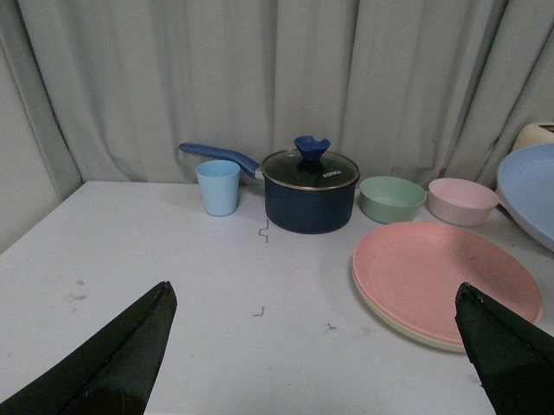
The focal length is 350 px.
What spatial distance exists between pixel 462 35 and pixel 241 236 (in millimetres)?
485

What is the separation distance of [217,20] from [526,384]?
0.591 meters

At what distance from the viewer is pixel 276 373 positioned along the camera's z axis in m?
0.361

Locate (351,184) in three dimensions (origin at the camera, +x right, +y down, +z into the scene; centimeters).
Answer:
(11.8, -4.5, 55.3)

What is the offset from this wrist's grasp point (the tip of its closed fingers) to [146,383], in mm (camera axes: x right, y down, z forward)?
(-41, 21, -16)

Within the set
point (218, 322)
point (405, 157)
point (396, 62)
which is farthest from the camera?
point (405, 157)

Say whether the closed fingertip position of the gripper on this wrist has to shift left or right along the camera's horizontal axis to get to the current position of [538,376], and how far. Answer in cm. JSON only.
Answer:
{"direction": "right", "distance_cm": 4.6}

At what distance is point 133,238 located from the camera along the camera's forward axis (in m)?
0.566

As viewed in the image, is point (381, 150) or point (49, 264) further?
point (381, 150)

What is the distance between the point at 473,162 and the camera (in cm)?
67.6

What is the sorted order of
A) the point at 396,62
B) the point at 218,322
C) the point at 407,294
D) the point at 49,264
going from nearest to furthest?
the point at 218,322
the point at 407,294
the point at 49,264
the point at 396,62

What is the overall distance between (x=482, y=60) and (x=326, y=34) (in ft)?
0.899

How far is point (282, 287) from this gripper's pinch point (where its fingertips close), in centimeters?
37.7

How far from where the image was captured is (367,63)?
1.839 feet

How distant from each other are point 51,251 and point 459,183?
2.415 feet

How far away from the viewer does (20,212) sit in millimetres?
573

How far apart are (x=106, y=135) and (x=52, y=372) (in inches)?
26.95

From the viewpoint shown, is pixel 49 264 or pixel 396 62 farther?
pixel 396 62

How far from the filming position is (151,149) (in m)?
0.672

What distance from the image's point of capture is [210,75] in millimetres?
587

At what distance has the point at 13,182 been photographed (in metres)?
0.554

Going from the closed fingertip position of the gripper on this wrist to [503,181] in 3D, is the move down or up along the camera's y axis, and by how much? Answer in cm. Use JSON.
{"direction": "up", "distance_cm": 5.8}

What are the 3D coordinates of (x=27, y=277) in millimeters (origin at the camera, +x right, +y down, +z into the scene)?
(-351, 92, 482)

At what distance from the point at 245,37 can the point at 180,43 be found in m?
0.109

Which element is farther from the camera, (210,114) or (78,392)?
(210,114)

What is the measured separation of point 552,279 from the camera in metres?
0.499

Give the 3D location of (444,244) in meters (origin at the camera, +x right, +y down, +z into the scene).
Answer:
(0.259, 0.049, 0.532)
